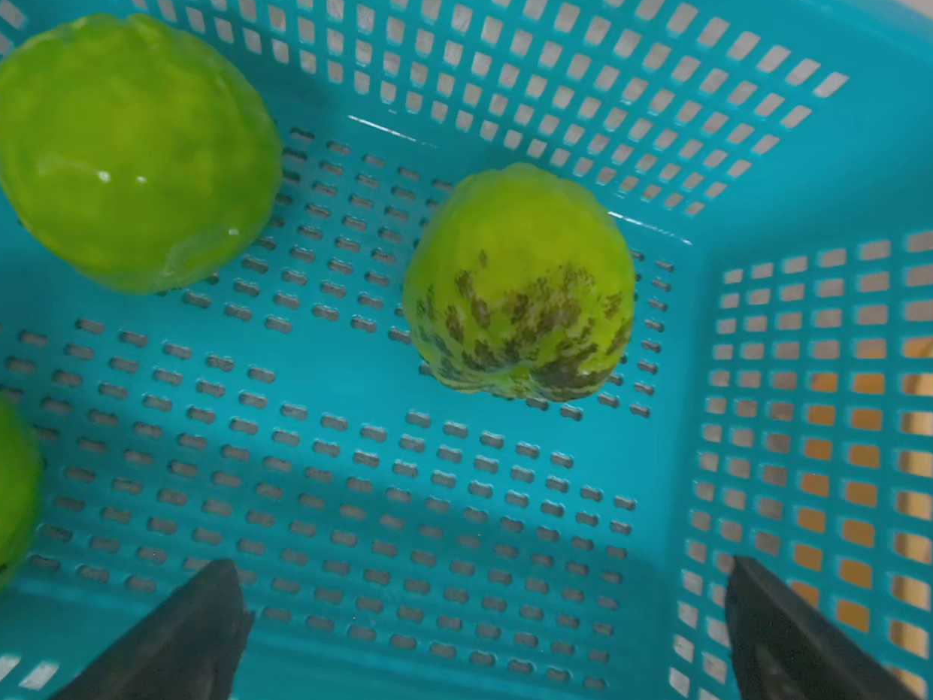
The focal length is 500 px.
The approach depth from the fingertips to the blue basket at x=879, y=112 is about 4.1in.
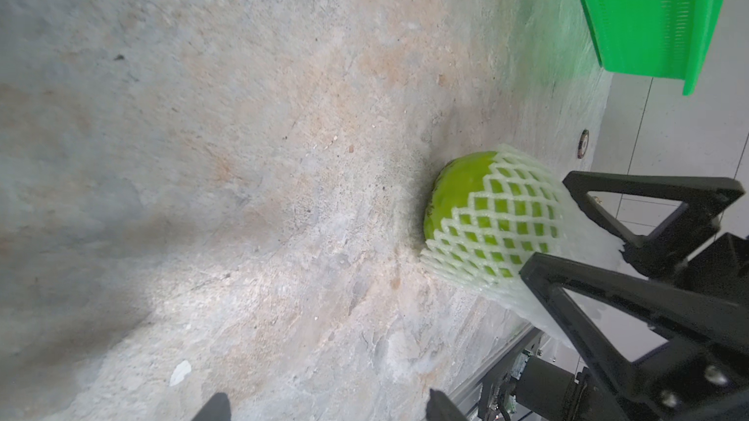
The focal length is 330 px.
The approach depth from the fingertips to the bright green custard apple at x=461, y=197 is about 4.4in.
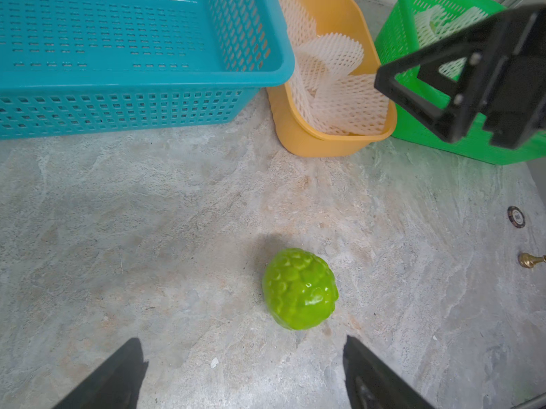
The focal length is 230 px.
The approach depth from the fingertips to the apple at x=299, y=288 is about 3.6in.
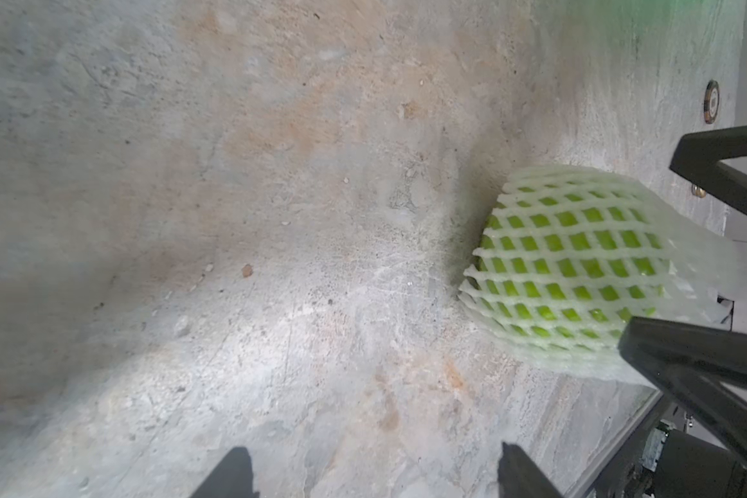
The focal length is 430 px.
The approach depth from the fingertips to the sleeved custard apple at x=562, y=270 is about 3.2in.
